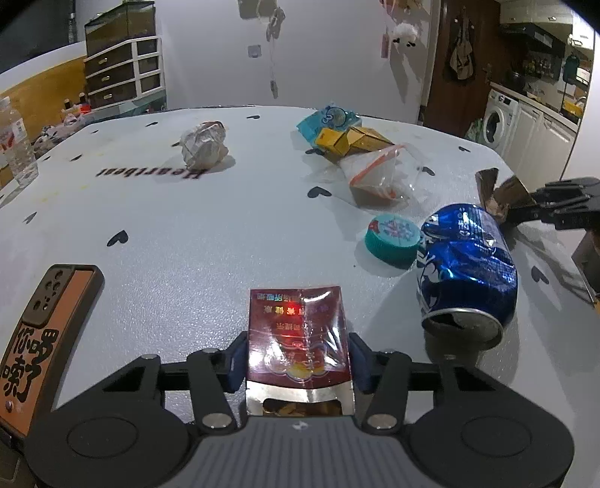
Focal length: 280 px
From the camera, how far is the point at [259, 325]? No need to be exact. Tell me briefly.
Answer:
Somewhere near 14 cm.
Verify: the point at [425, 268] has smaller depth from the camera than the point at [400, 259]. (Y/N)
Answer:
Y
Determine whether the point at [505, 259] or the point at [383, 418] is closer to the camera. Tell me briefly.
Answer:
the point at [383, 418]
